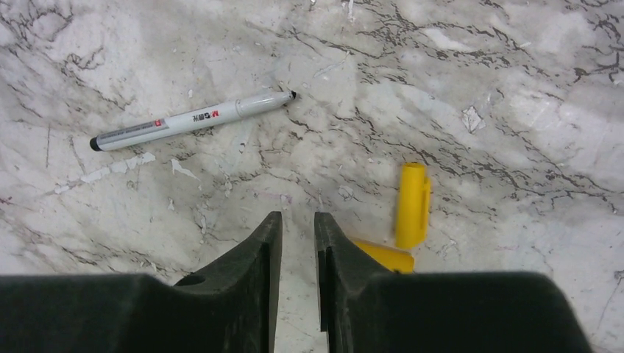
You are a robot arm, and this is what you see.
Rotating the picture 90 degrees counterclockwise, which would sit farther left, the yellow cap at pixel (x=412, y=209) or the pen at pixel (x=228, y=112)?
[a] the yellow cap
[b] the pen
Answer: b
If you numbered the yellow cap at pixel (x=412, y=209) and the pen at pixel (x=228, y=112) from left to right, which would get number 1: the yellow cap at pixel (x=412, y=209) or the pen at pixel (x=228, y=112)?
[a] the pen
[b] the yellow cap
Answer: a
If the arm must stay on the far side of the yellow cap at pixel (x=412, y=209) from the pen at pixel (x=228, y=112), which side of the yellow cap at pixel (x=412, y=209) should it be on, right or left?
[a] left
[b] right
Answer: b
